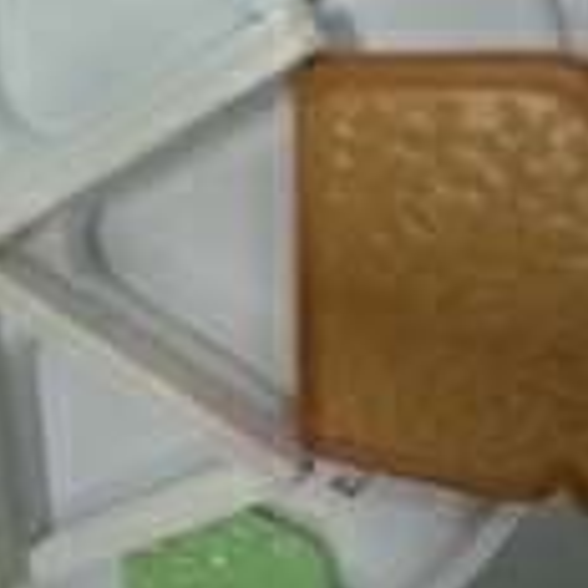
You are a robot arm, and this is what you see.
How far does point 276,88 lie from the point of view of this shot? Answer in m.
0.149 meters
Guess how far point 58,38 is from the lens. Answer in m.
0.161 meters
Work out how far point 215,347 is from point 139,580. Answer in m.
0.069 meters
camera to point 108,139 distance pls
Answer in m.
0.149 meters
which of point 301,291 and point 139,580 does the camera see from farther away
point 139,580
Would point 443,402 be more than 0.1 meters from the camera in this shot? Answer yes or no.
yes
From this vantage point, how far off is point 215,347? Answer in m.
0.174 meters
